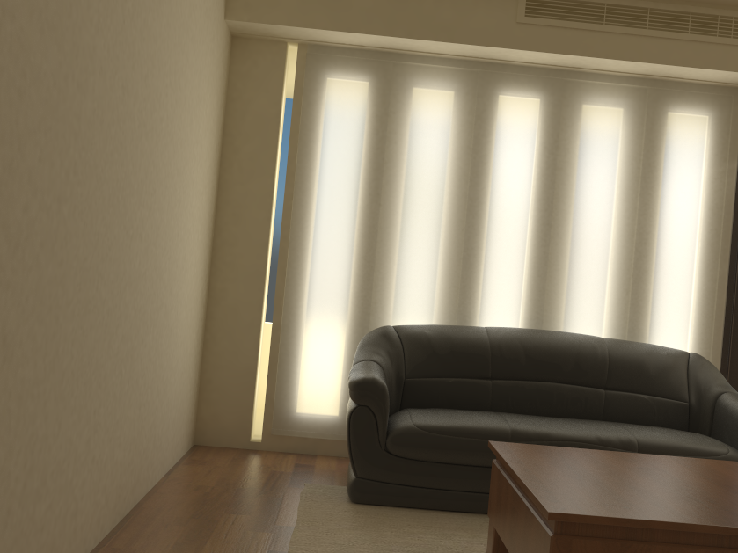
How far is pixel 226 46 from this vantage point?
189 inches

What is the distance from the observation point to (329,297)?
4.94 m

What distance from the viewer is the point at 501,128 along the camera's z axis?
196 inches

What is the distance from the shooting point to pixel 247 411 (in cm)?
495

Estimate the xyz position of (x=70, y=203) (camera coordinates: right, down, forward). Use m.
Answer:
(-0.94, -0.23, 2.46)

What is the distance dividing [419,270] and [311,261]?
0.68m

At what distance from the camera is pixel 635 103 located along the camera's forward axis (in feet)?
16.4

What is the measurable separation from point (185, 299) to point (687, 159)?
10.7 feet

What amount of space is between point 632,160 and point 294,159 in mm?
2172

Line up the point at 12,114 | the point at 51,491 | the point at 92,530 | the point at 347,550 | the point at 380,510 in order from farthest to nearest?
1. the point at 380,510
2. the point at 347,550
3. the point at 92,530
4. the point at 51,491
5. the point at 12,114

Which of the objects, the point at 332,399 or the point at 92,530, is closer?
the point at 92,530

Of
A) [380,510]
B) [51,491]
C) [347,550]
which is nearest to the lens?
[51,491]

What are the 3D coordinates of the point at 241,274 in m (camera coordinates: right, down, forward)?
(-0.81, -0.01, 4.95)

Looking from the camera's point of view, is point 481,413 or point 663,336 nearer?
point 481,413

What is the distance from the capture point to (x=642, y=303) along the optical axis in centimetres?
498

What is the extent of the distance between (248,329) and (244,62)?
169 cm

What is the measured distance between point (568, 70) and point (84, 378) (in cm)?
361

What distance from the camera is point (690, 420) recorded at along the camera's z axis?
4.54 metres

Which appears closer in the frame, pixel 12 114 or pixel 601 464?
pixel 12 114

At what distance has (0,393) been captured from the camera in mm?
2086

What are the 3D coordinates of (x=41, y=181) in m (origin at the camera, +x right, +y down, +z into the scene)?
(-0.93, -0.27, 2.23)

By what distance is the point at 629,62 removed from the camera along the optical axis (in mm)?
4735

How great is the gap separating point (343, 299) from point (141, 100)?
2.15 m
